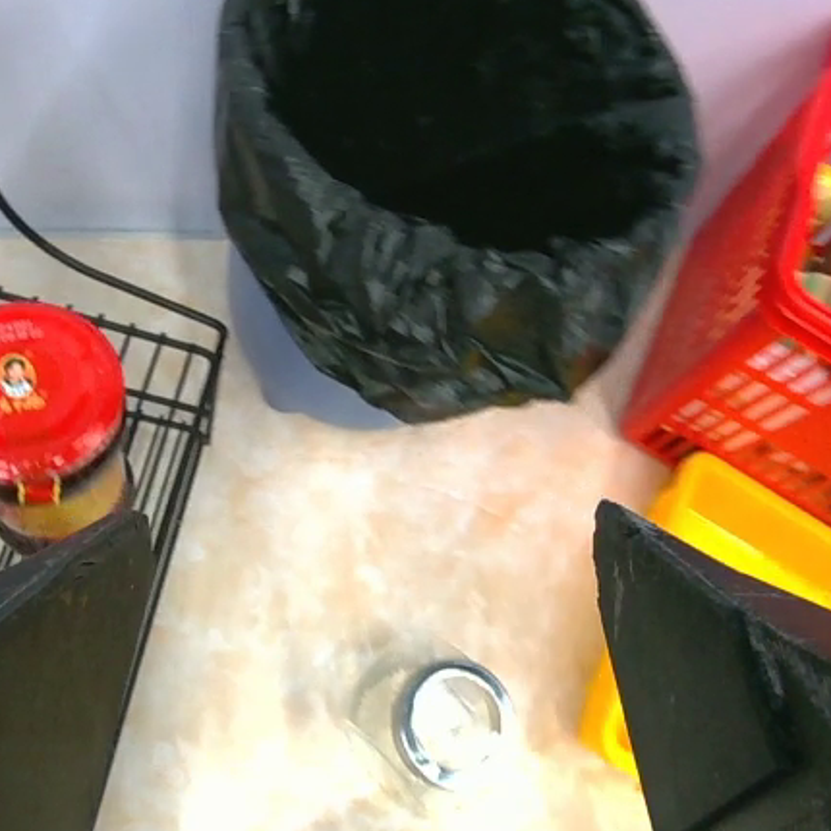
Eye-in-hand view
Question: Where, left or right, would the red-lidded jar be in a left-right mirrored copy of the picture?
Answer: right

Question: Suppose the picture is rotated 270 degrees clockwise. Is the red-lidded jar then in the top or bottom half?
Answer: bottom

